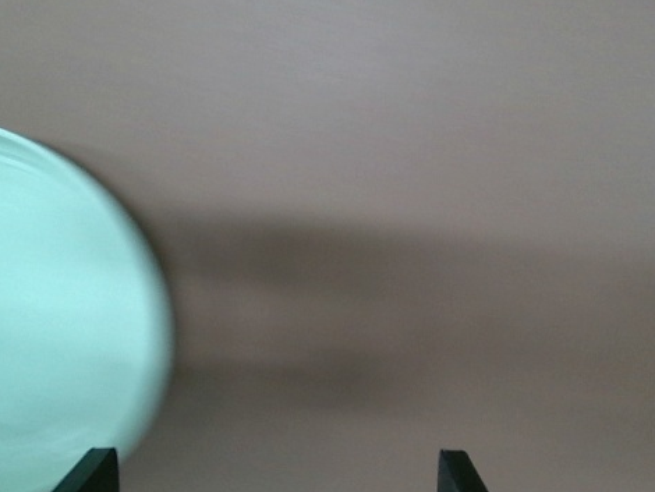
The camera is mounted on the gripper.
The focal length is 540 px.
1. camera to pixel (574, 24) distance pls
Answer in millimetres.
260 millimetres from the camera.
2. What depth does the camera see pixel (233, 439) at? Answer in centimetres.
Depth: 30.0 centimetres.
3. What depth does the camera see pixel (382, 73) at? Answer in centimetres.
I'd estimate 26.2 centimetres.
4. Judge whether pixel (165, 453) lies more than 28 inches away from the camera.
No
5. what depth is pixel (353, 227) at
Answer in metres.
Roughly 0.277 metres.
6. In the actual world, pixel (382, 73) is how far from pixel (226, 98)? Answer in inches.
Around 3.0 inches, point to point.
